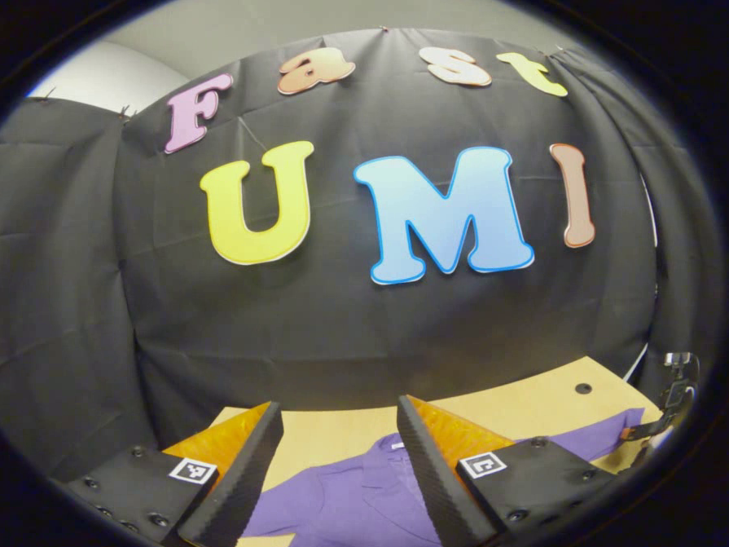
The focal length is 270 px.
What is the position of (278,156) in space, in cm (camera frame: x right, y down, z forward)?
(-20.8, -34.2, 57.9)

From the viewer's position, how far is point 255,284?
0.619 metres

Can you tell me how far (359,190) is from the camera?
565 millimetres

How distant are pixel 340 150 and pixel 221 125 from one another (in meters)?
0.424

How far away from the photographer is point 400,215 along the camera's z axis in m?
0.557

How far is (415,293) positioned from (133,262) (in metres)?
0.952

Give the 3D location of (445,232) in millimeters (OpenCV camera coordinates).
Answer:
(181, -102, 550)

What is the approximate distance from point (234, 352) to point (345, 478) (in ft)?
1.636

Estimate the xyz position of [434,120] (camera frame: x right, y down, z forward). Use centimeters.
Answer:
(18.3, -42.4, 51.9)

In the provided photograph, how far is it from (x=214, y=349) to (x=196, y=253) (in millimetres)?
335

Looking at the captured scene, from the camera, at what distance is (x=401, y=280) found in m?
0.578

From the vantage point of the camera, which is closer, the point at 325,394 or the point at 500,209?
the point at 500,209

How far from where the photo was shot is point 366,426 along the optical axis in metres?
0.545

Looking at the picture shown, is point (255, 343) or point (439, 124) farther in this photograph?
point (255, 343)

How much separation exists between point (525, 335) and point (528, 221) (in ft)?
1.066

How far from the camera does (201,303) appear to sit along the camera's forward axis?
64.7 cm

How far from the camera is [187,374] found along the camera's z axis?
27.33 inches

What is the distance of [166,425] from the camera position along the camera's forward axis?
71.2cm

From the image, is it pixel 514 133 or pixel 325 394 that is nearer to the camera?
pixel 514 133

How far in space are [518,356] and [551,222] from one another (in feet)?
1.316

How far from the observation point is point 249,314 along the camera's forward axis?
63.3cm
